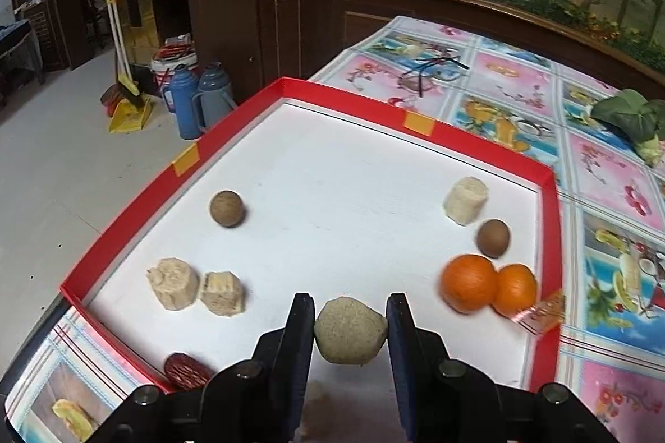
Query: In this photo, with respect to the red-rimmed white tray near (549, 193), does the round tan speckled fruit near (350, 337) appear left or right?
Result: Left
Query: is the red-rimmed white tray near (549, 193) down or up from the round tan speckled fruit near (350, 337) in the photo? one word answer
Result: Up
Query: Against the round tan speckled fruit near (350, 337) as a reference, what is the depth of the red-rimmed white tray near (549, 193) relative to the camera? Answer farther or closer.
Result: Farther
